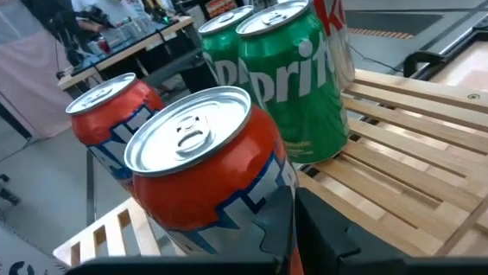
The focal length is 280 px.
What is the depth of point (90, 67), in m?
2.230
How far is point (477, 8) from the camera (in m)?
2.507
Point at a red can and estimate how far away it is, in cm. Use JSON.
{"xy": [206, 159], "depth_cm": 9.9}
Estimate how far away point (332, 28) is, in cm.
27.4
